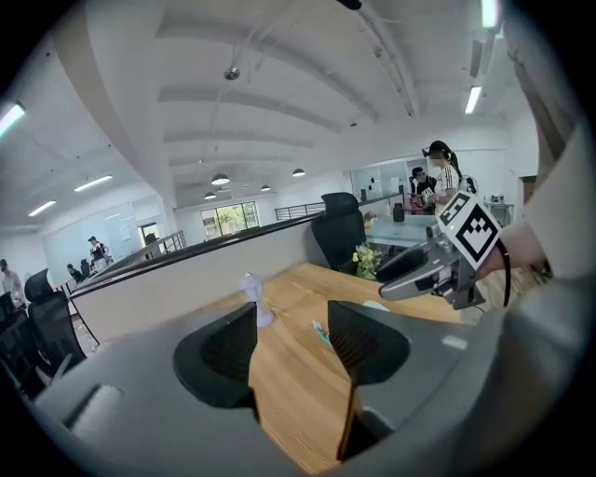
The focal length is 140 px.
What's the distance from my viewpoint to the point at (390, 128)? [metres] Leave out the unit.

3.51

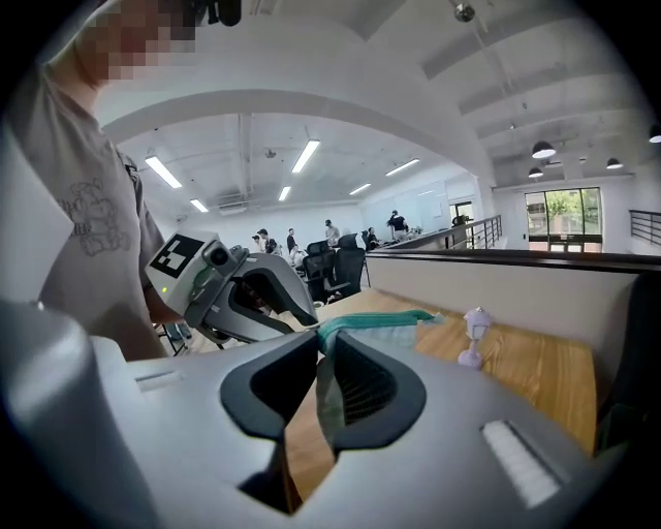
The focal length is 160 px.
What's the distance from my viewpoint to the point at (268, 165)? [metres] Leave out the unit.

4.08

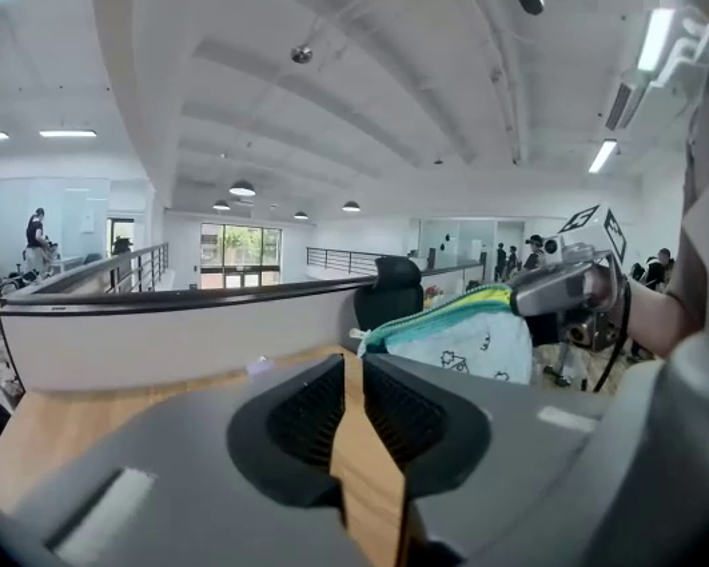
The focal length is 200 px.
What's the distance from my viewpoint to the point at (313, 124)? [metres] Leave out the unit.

3.45

